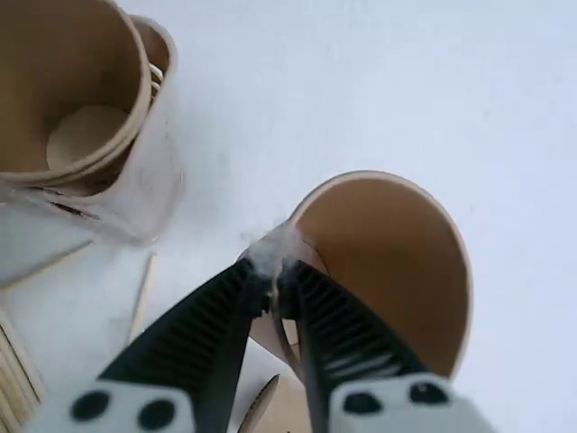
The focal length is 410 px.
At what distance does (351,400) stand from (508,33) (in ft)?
1.30

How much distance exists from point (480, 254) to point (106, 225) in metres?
0.30

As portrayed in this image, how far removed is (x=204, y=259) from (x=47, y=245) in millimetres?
107

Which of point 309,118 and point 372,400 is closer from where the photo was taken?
point 372,400

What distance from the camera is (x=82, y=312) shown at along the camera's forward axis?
0.28 m

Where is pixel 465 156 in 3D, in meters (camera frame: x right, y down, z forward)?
(0.146, -0.052, 0.352)

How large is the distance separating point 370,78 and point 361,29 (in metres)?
0.04

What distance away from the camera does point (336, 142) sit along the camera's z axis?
33.2 cm

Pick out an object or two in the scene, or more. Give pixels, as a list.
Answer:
- pinched cup (388, 262)
- basket (154, 180)

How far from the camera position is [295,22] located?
0.33m

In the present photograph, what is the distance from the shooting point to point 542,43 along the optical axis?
0.37 meters

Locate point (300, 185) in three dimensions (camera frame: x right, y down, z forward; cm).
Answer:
(0.3, -2.5, 32.4)

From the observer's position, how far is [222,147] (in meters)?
0.31

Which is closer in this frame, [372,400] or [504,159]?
[372,400]

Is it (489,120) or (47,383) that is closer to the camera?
(47,383)

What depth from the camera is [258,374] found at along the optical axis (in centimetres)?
30.5

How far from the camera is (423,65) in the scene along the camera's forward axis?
1.151 feet

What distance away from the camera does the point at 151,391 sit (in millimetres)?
74
